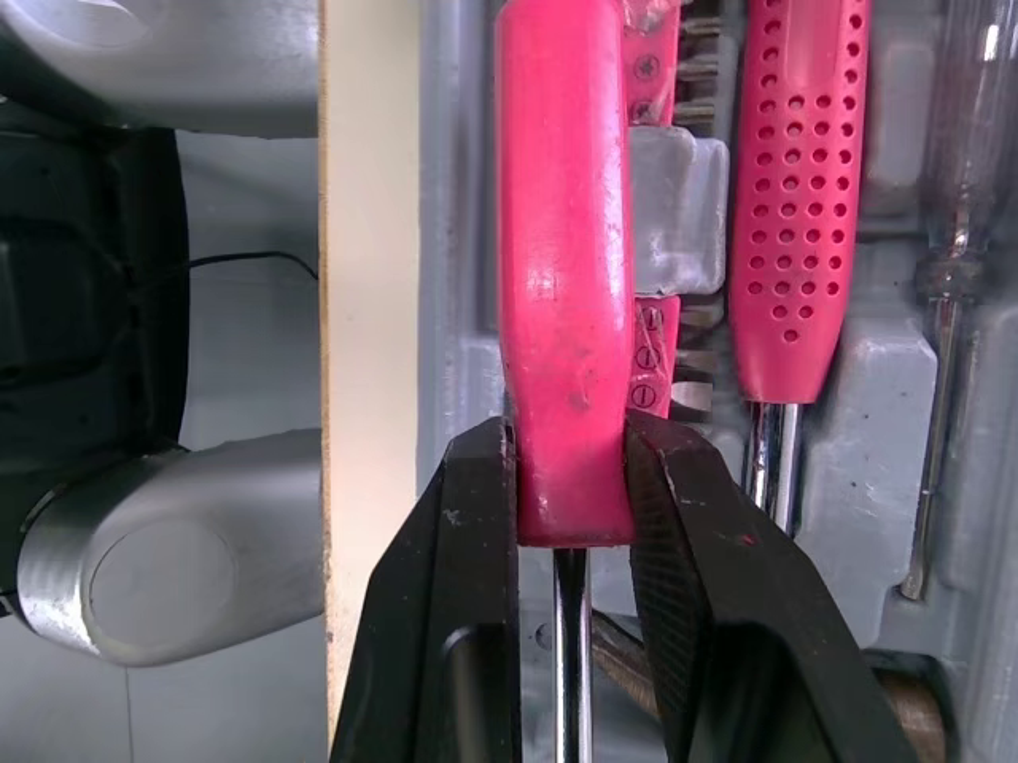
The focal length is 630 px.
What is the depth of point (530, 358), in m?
0.086
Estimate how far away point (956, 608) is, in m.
0.119
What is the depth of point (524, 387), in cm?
8.6
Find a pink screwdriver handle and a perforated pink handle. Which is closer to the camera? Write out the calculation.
Pink screwdriver handle: at (562, 271), depth ≈ 8.5 cm
Perforated pink handle: at (797, 191), depth ≈ 11.1 cm
Depths: 8.5 < 11.1
Closer to the camera: pink screwdriver handle
